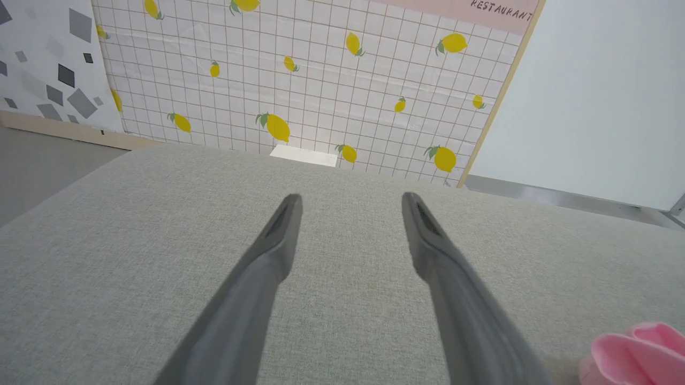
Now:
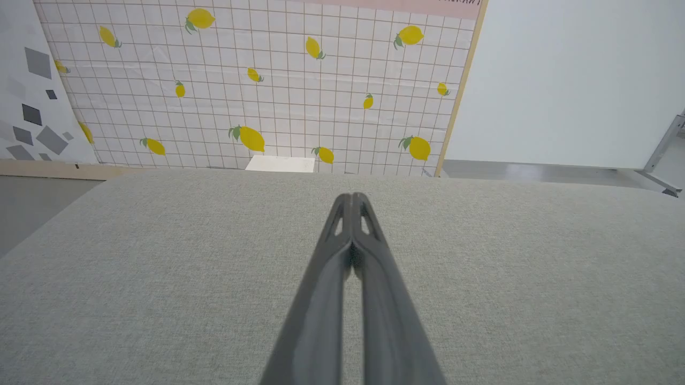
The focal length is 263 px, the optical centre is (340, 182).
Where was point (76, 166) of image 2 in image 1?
[101, 131]
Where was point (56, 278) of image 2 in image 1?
[82, 241]
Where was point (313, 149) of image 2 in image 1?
[337, 146]
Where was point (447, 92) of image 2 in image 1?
[482, 105]
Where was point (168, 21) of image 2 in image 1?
[213, 0]
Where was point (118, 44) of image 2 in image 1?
[160, 16]
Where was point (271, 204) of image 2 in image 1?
[306, 195]
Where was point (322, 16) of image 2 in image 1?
[368, 13]
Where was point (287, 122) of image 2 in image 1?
[315, 115]
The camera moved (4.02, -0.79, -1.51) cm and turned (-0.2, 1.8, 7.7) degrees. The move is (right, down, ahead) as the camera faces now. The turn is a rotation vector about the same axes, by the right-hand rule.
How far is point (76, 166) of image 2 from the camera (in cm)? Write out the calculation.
Same point in image 1: (101, 131)
Lens distortion: too large to triangulate
Depth ≈ 95.7 cm
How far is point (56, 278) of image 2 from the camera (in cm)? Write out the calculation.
Same point in image 1: (82, 241)
Lens distortion: too large to triangulate
Depth ≈ 24.0 cm
